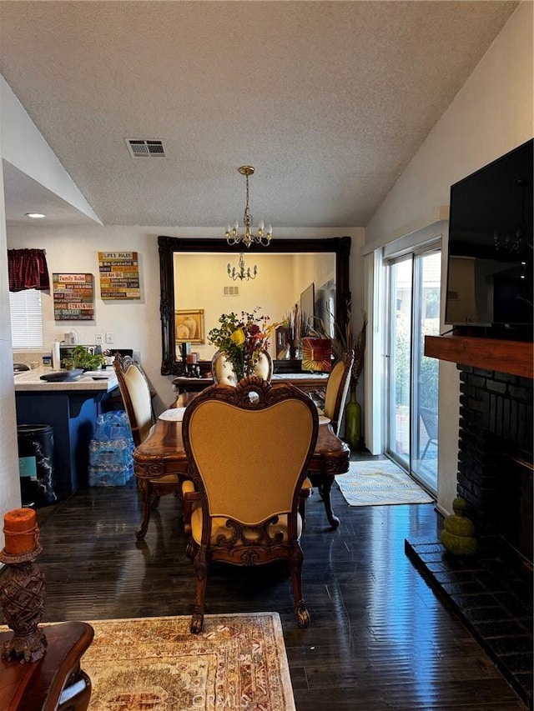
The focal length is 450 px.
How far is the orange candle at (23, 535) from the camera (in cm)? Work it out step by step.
Edge pixels: (20, 508), (20, 556)
True size ~ 11.3 cm
Apparent size = 556 - 508 = 48 px
Distance from the camera = focal length * true size / apparent size = 450 * 11.3 / 48 = 105.9 cm
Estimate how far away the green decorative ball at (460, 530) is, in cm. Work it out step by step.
Edge pixels: (456, 497), (468, 556)
True size ~ 32.6 cm
Apparent size = sqrt((468 - 456)**2 + (556 - 497)**2) = 60 px
Distance from the camera = focal length * true size / apparent size = 450 * 32.6 / 60 = 244.5 cm
